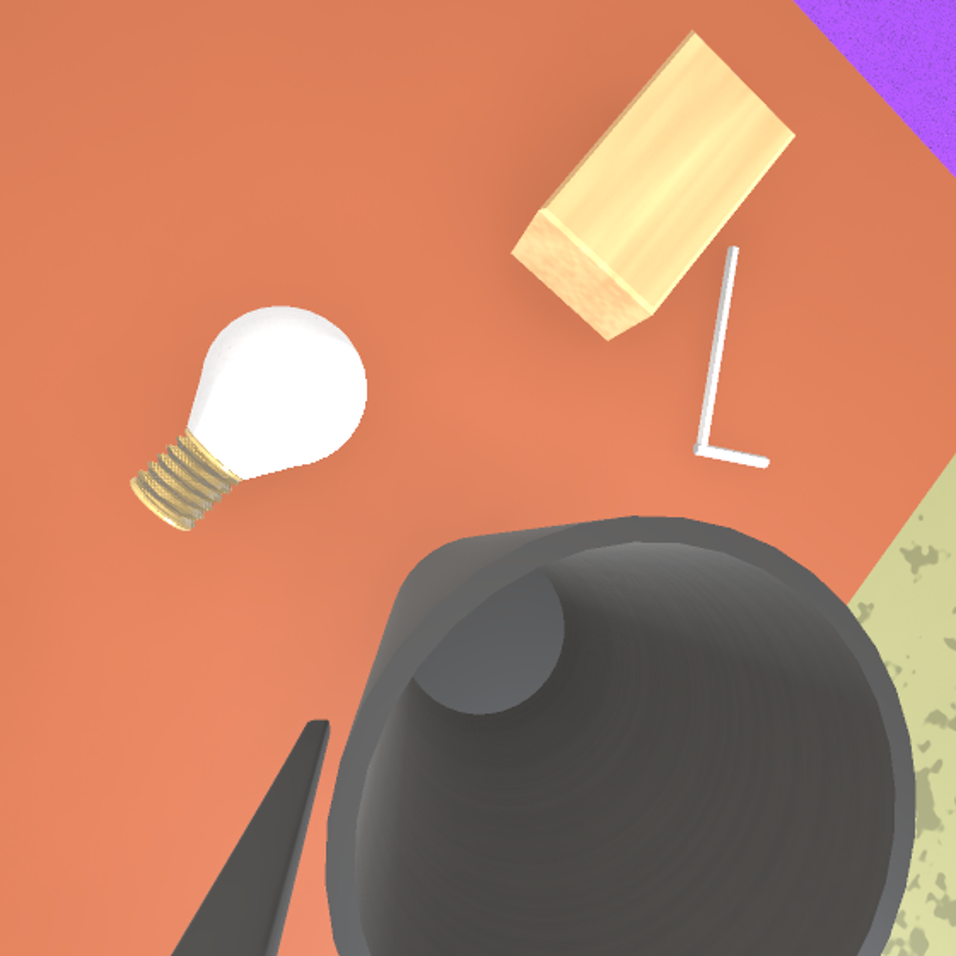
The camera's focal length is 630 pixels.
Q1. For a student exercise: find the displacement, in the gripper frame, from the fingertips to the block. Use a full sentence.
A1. Seen from the gripper's frame, the fingertips reach the block by moving 42 mm to the right, 111 mm up and 56 mm forward.

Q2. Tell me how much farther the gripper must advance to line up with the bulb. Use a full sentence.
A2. The axial distance from the jaws to the bulb is 15 mm.

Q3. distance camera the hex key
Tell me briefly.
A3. The depth of the hex key is 180 mm.

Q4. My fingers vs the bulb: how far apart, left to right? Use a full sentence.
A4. I need to move sideways to line up with the bulb, and the move is 44 mm to the left.

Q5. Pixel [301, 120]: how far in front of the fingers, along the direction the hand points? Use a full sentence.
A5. Along the gripper's pointing direction, pixel [301, 120] lies ahead of the fingertips by 81 mm.

